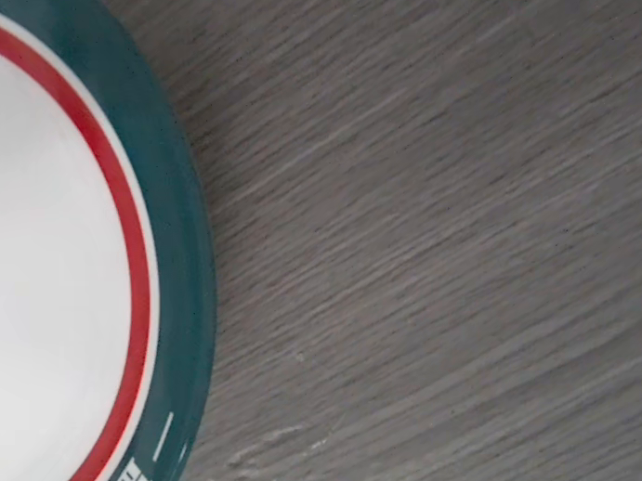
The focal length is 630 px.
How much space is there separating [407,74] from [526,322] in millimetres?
71

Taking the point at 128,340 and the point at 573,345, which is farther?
the point at 573,345

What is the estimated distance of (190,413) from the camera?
155 millimetres

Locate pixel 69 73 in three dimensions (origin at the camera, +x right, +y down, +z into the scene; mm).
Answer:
(-65, -41, 157)

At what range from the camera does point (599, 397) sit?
19.8 cm

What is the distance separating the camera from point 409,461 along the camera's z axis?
7.60 inches

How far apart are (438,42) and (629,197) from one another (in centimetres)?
6.2

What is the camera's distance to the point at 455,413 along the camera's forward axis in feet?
0.64

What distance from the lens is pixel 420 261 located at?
193 millimetres

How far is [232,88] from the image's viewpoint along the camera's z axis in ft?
0.61

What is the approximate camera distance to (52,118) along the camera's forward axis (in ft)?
0.52

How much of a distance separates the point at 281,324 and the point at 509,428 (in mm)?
69

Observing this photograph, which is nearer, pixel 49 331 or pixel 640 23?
pixel 49 331

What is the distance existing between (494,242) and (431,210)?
0.061 ft

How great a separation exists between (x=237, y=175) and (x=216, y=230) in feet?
0.05

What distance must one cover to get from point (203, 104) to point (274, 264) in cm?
4.7

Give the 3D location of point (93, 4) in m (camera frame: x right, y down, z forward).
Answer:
(-0.058, -0.056, 0.157)

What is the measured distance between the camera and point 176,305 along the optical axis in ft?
0.52

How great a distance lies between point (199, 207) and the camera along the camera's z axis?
0.16m

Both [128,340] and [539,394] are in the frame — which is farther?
[539,394]

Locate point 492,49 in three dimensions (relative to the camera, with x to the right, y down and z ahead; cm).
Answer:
(4.0, -4.5, 19.5)
